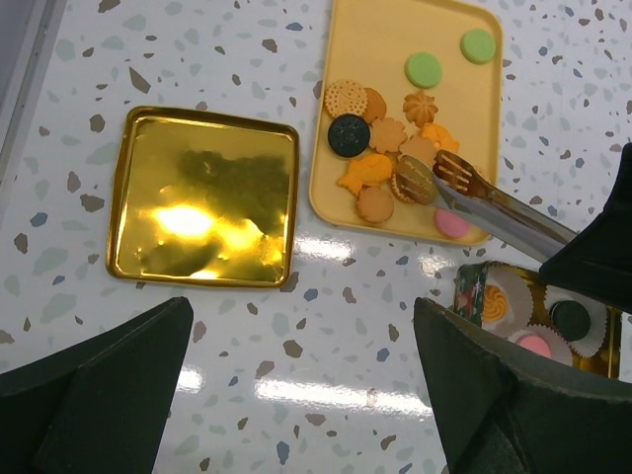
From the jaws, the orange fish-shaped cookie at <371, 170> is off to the right as seen in the photo.
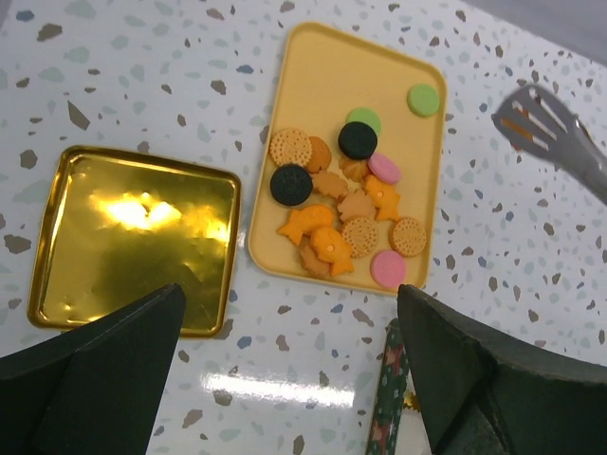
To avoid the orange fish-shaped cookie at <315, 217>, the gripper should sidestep left.
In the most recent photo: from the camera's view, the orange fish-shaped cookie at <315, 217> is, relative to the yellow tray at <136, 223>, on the right.
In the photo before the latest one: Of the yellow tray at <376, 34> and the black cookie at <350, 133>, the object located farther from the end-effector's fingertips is the yellow tray.
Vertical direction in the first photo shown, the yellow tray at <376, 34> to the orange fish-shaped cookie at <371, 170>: down.
